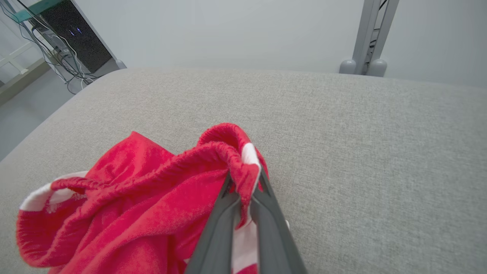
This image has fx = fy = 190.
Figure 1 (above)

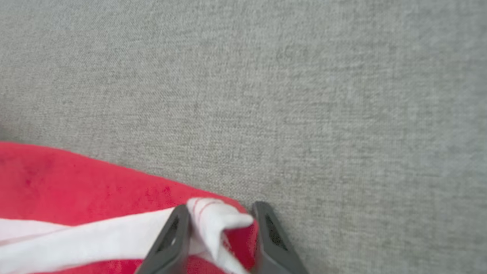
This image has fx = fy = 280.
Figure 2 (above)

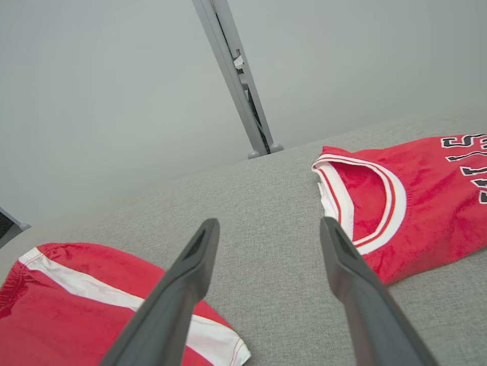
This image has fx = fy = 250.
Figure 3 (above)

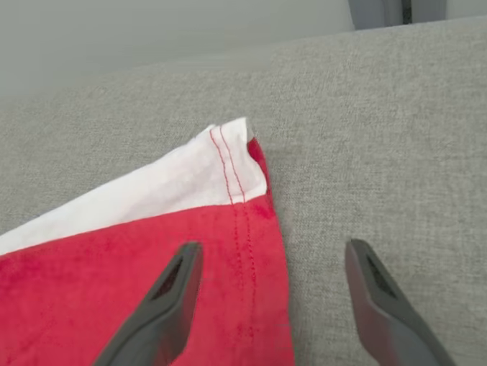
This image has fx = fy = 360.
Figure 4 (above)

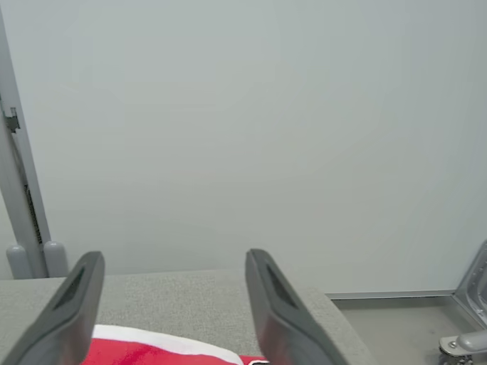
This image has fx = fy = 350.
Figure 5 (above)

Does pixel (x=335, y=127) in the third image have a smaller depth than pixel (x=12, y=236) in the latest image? no
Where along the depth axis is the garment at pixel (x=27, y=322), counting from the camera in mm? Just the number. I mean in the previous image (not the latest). 157
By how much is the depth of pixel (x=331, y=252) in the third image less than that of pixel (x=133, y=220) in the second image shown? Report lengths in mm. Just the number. 21
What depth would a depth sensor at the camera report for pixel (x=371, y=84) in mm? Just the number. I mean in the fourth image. 172
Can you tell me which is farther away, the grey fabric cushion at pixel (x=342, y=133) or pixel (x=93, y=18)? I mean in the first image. pixel (x=93, y=18)
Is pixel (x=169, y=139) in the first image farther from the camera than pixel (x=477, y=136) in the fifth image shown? no
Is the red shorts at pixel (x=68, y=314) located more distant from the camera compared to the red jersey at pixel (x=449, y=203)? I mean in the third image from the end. yes
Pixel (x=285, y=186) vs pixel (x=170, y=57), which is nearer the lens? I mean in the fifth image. pixel (x=170, y=57)
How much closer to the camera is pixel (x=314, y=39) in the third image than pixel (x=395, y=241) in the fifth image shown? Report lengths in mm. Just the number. 270
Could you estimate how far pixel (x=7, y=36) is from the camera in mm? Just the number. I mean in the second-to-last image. 686
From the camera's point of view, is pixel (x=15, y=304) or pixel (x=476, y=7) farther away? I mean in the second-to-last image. pixel (x=476, y=7)
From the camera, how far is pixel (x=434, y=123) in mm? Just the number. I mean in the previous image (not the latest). 144
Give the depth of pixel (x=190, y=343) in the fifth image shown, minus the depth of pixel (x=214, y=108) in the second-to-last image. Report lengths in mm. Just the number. 35
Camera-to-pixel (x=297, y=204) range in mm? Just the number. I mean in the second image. 92
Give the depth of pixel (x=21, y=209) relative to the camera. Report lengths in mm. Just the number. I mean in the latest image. 586
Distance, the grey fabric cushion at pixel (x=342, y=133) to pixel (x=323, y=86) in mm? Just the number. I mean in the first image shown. 95
